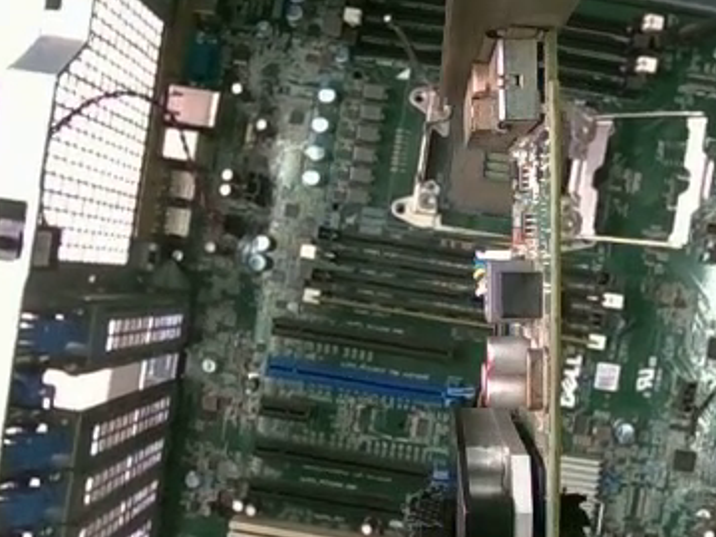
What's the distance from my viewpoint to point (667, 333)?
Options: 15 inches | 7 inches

15 inches

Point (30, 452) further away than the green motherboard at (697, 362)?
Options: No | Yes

No

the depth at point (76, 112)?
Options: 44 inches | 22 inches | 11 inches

11 inches

